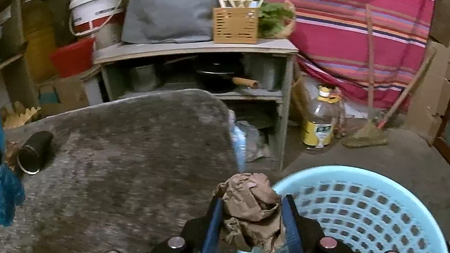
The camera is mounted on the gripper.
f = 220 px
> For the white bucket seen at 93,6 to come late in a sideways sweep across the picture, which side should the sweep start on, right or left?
right
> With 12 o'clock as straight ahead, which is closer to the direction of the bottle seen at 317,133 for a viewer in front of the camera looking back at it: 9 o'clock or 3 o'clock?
9 o'clock
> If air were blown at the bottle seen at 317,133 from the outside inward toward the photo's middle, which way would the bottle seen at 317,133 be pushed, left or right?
left
